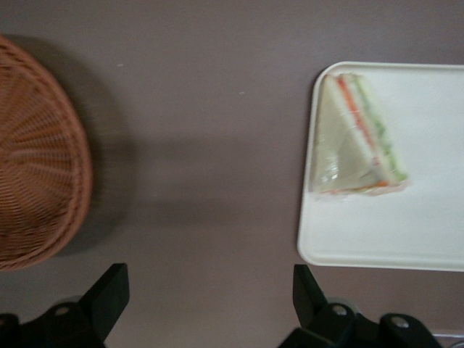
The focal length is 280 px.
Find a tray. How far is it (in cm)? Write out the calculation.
Position in the image: (409, 228)
Edges: (380, 266), (387, 63)
Span in pixels = √((387 - 380)² + (266 - 63)²) = 203 px
Real span ≈ 27.0 cm
Depth = focal length · real span / span in pixels = 280 · 27.0 / 203 = 37.2 cm
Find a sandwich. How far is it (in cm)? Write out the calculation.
Position in the image: (355, 159)
Edges: (359, 191), (360, 75)
Span in pixels = √((360 - 359)² + (191 - 75)²) = 116 px
Real span ≈ 14.0 cm
Depth = focal length · real span / span in pixels = 280 · 14.0 / 116 = 33.8 cm
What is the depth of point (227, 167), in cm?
36.9
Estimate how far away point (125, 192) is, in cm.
38.1
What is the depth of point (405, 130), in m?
0.346
